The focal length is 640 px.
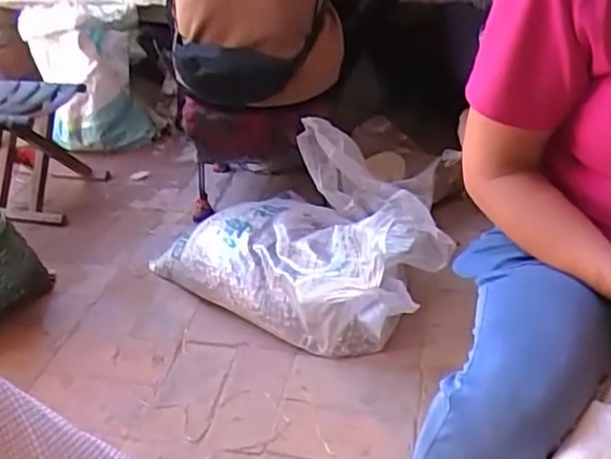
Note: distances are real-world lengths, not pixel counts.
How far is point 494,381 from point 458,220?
1084 millimetres

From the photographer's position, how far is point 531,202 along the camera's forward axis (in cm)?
70.9

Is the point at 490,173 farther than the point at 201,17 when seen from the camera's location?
No

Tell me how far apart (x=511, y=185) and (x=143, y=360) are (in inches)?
31.26

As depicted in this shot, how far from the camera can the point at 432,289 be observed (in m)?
1.349

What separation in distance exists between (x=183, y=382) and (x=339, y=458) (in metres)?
0.328

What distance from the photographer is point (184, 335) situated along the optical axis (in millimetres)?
1270

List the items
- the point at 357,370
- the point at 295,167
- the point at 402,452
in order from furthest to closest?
the point at 295,167 > the point at 357,370 > the point at 402,452

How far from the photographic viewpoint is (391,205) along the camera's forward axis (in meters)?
1.136

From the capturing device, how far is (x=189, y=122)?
141.7 centimetres

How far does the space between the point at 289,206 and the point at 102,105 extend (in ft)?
2.143

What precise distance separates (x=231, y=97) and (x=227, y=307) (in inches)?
16.38

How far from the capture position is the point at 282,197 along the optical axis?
1.393 metres

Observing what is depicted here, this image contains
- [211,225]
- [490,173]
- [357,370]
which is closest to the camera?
[490,173]

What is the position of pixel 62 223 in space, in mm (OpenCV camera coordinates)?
(-570, -14, 1525)

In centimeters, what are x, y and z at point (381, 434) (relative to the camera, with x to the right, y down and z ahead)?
(12.7, 34.1, 106.4)

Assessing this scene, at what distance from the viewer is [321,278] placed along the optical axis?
1128 millimetres

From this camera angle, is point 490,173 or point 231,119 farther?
point 231,119

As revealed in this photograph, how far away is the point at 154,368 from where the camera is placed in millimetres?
1204

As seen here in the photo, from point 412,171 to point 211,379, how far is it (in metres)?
0.794

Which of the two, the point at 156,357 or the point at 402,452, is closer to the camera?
the point at 402,452

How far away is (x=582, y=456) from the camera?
1.760 feet

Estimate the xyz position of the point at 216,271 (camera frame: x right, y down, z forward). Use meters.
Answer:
(-0.169, 0.080, 1.230)
